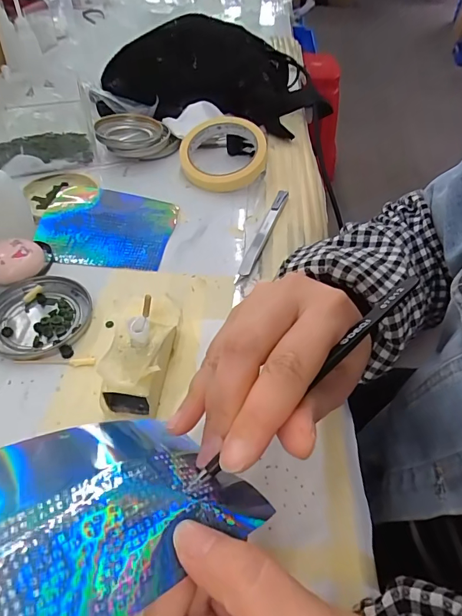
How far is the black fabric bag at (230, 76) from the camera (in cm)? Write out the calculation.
Edge pixels: (103, 71), (331, 107)
Physical span ≈ 32.0 cm
Apparent span = √((331 - 103)² + (107 - 71)²) = 231 px
Focal length ≈ 400 px
Distance = focal length · physical span / apparent span = 400 · 32.0 / 231 = 55.4 cm
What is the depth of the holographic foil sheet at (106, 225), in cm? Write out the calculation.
Edge pixels: (38, 222), (172, 234)
Physical span ≈ 13.1 cm
Apparent span = √((172 - 38)² + (234 - 222)²) = 135 px
Distance = focal length · physical span / apparent span = 400 · 13.1 / 135 = 38.8 cm
